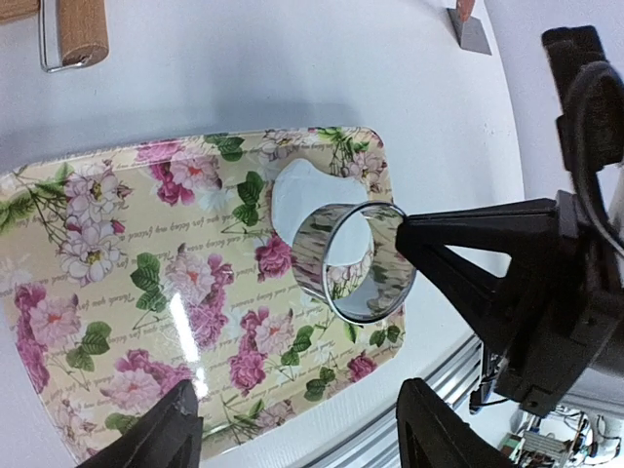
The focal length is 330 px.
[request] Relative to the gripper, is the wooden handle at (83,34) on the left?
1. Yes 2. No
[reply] 1
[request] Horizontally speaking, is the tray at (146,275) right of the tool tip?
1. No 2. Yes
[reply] 1
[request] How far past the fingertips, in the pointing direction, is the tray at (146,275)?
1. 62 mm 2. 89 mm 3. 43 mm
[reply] 2
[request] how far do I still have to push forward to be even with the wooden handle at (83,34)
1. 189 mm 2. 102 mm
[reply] 2
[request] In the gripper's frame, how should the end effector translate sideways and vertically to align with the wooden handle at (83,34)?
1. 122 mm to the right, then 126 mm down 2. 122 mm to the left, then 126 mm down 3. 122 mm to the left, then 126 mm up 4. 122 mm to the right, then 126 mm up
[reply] 3
